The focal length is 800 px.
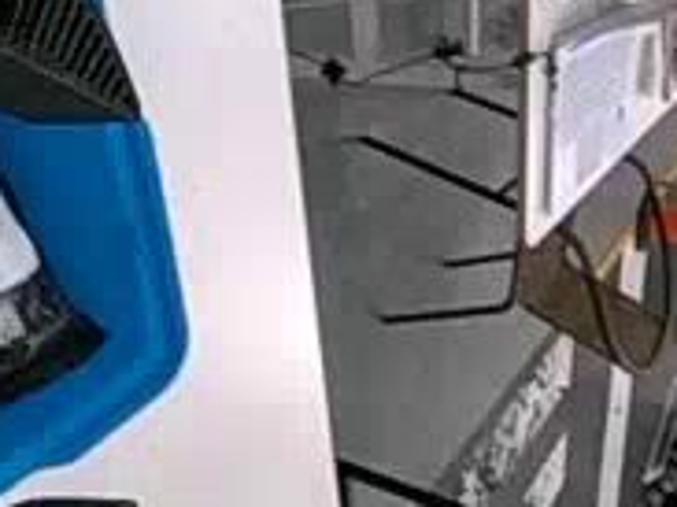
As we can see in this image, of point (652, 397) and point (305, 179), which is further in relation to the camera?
point (652, 397)

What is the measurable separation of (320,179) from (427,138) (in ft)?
1.688

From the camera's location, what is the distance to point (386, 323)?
2.277 metres

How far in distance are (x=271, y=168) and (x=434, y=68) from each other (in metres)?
0.727

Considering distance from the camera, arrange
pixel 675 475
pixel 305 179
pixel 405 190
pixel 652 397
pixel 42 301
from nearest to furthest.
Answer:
pixel 42 301 → pixel 305 179 → pixel 405 190 → pixel 652 397 → pixel 675 475

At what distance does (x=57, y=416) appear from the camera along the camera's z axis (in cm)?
32.9

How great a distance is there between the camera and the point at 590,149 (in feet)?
4.020

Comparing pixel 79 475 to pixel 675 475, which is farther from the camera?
pixel 675 475

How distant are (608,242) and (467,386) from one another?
5.798 ft

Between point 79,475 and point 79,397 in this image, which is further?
point 79,475

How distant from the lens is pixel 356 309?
2.154m

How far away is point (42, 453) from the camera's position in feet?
1.047

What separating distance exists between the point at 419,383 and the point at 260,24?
217.7cm

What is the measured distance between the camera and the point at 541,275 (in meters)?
2.059

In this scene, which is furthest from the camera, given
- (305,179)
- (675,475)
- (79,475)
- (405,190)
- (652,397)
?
(675,475)

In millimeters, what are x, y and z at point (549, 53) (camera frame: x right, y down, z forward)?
(270, -254, 1017)

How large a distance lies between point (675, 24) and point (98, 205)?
144.0 cm

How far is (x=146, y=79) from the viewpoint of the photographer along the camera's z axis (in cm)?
42.3

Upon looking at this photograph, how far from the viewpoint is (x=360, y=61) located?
49.79 inches

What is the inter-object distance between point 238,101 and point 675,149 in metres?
5.628

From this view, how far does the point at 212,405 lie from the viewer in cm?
51.6

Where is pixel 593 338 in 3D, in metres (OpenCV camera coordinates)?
(0.637, 0.212, 1.934)

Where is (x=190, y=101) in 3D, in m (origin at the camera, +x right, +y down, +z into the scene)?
(-0.079, -0.082, 0.451)
